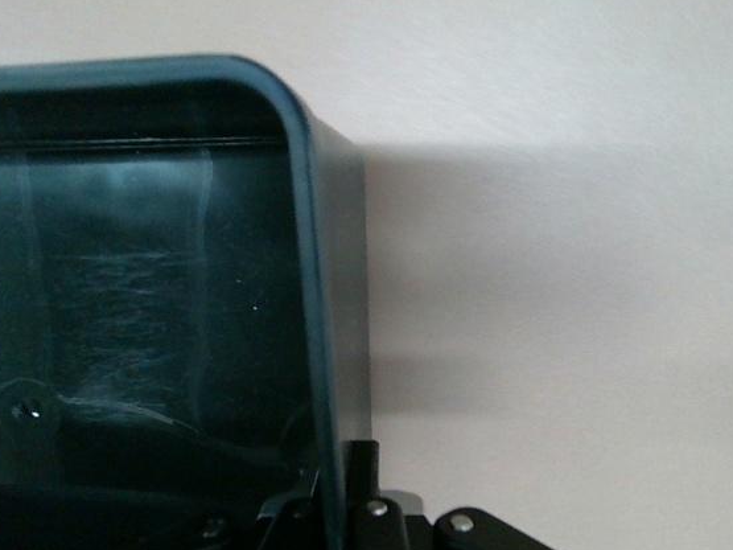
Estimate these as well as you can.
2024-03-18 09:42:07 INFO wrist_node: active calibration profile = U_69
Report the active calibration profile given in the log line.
The active calibration profile is U_69.
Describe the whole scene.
A dark bluish-black container with a rounded corner fills the left side of the view, and its glossy inside has pale scratches and scuffs. To its right is a plain, pale surface with soft grey shadows. Black gripper parts with silver screws show along the bottom edge.
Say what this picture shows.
A dark, round-cornered plastic container with a scuffed interior sits against a pale surface, with part of a black gripper at the bottom edge.
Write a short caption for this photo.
Dark plastic bin beside a gripper
Which is more close to camera, the spot at pixel <263, 148> or the box wall seen at <314, 294>? Tell me briefly.
the box wall seen at <314, 294>
